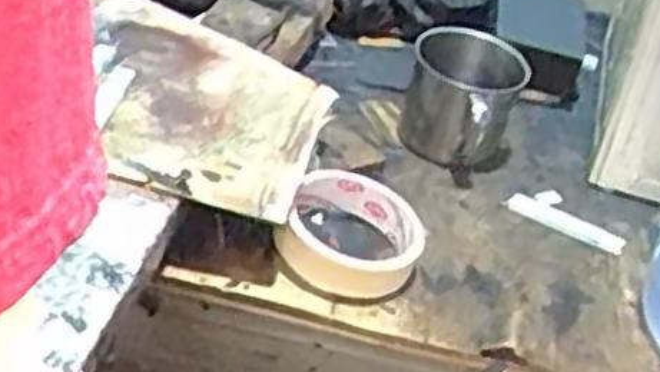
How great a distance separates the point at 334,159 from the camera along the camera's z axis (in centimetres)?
69.1

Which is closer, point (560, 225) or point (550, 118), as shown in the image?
point (560, 225)

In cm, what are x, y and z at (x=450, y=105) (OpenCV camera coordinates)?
(8.3, -5.6, 70.0)

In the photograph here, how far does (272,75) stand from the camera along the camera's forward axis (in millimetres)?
675

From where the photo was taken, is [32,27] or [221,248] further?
[221,248]

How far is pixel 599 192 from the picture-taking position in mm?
749

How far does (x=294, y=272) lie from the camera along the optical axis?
609 millimetres

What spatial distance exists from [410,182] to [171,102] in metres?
0.188

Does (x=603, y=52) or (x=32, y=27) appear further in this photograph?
(x=603, y=52)

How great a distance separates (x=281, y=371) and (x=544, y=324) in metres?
0.165

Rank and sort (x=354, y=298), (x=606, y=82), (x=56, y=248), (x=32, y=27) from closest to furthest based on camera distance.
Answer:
(x=32, y=27) < (x=56, y=248) < (x=354, y=298) < (x=606, y=82)

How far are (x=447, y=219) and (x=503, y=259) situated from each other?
0.046m

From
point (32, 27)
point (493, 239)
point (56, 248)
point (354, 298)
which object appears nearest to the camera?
point (32, 27)

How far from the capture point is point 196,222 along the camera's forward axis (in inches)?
24.94

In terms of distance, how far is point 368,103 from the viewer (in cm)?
78.2

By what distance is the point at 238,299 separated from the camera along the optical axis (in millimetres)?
607

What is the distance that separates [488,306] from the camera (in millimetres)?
626

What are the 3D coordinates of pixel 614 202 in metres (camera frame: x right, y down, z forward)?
(0.213, 0.012, 0.758)

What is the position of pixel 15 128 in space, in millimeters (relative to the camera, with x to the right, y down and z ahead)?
(-79, -14, 255)

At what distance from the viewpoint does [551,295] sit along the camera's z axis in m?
0.640

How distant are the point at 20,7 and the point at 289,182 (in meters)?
0.362

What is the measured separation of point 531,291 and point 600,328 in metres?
0.050

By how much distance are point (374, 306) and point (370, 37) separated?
12.63 inches
